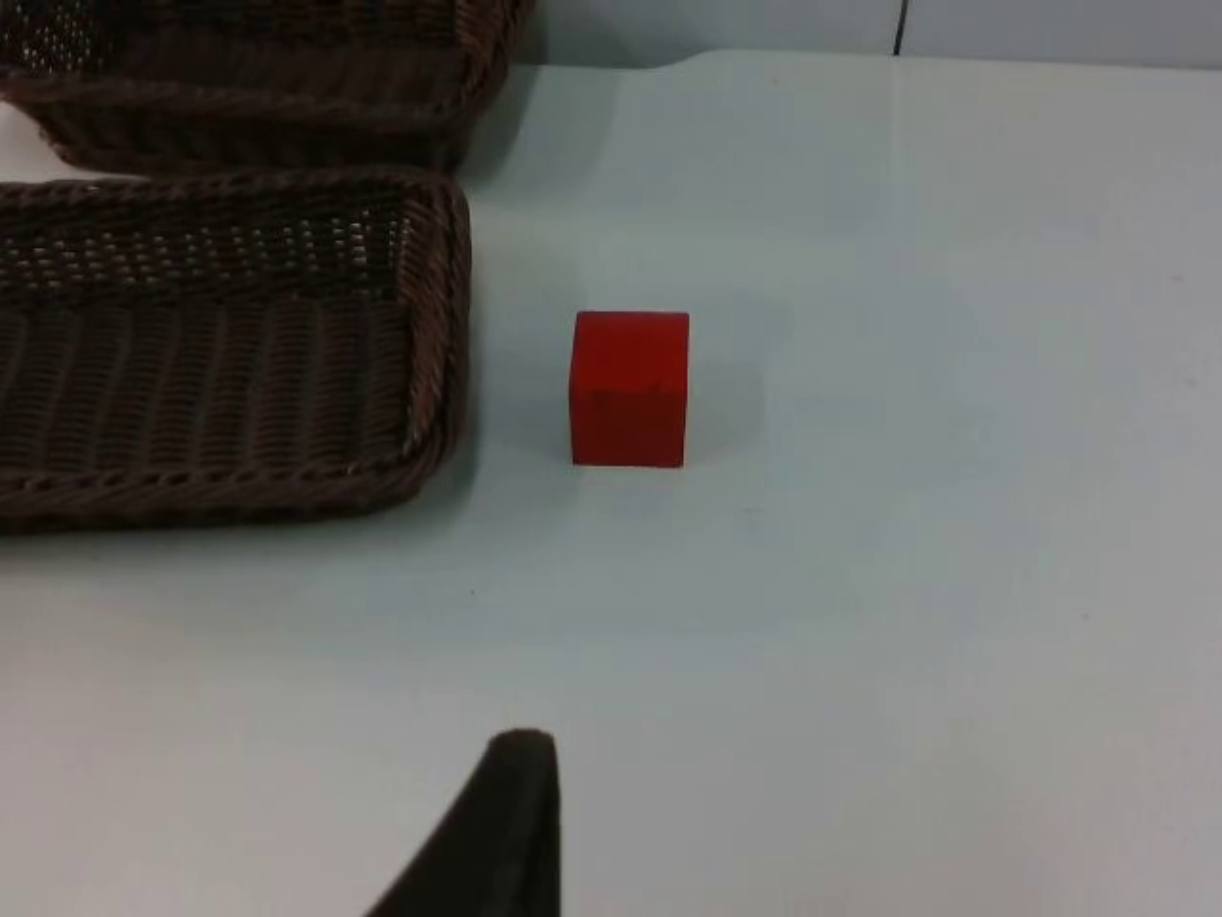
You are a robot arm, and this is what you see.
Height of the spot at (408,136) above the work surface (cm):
5.4
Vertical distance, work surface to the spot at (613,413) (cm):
3.6
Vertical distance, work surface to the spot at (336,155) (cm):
3.7
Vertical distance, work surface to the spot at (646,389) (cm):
5.0
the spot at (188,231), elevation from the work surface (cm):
4.1
